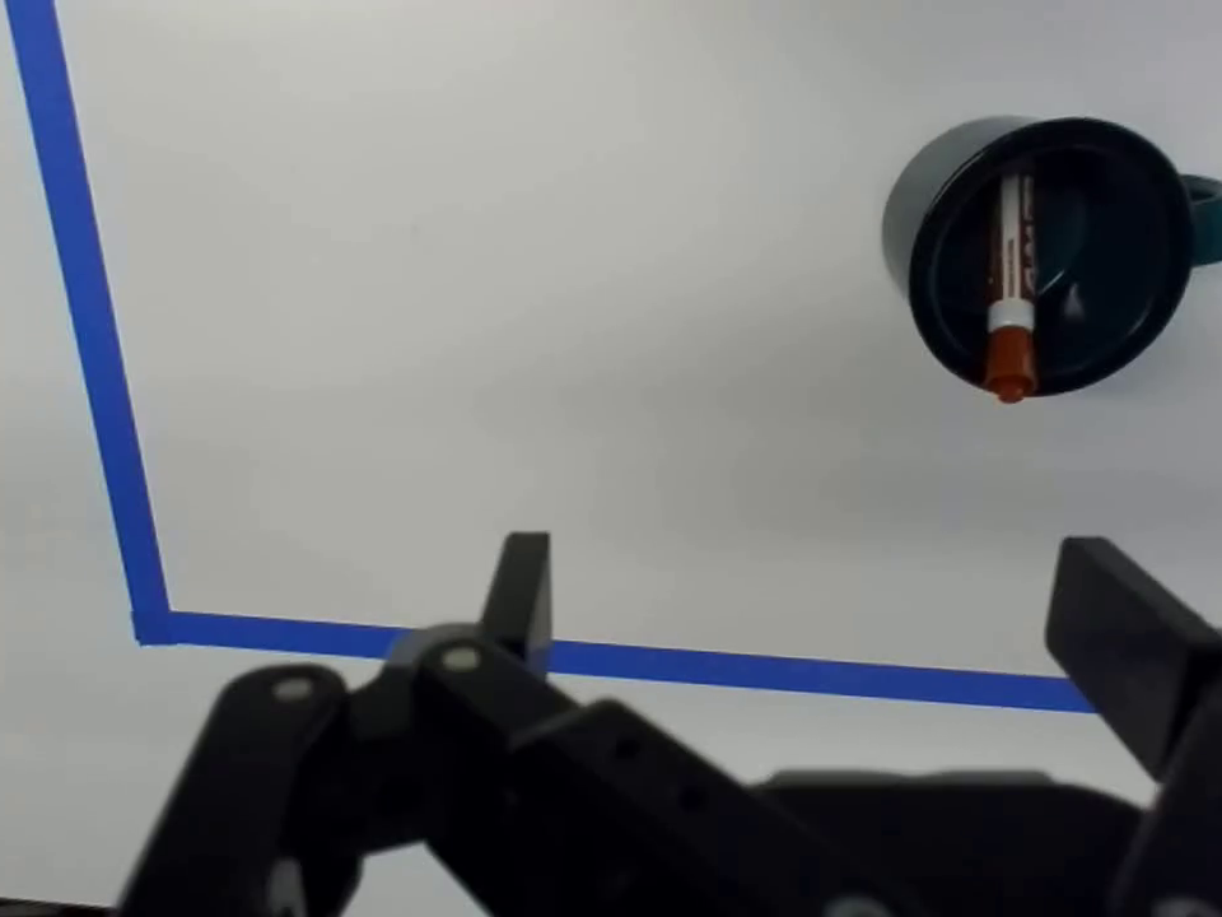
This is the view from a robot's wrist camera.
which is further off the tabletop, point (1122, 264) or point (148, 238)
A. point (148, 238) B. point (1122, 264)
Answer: B. point (1122, 264)
